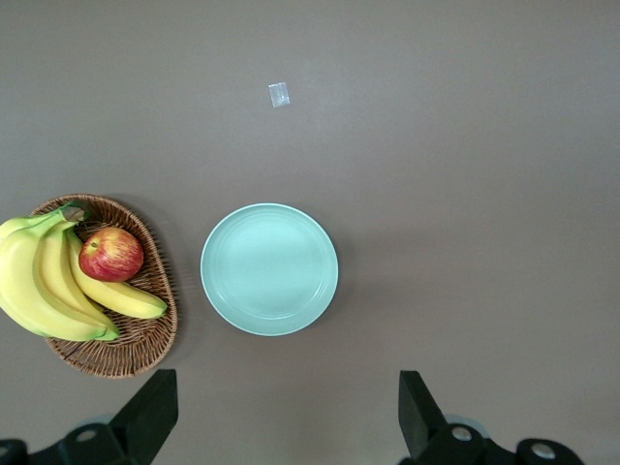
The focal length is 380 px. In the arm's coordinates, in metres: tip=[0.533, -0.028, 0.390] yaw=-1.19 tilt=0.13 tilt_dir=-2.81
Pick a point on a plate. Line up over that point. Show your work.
Plate: at (269, 268)
Where the gripper would land: (307, 223)
Offset right in the image ≈ -0.058 m
Offset up in the image ≈ -0.069 m
Image right, in the arm's axes = (cos(yaw), sin(yaw)) = (cos(-1.19), sin(-1.19)) = (0.372, -0.928)
Image up, in the arm's axes = (-sin(yaw), cos(yaw)) = (0.928, 0.372)
Move = offset right × image right + offset up × image up = -0.058 × (0.372, -0.928) + (-0.069) × (0.928, 0.372) = (-0.086, 0.028) m
Goal = tip + move = (0.533, -0.028) + (-0.086, 0.028) = (0.447, 0.000) m
Length of the move = √((-0.086)² + 0.028²) = 0.090 m
Lined up before the move (within 0.02 m)? 0.090 ≥ 0.02, so no
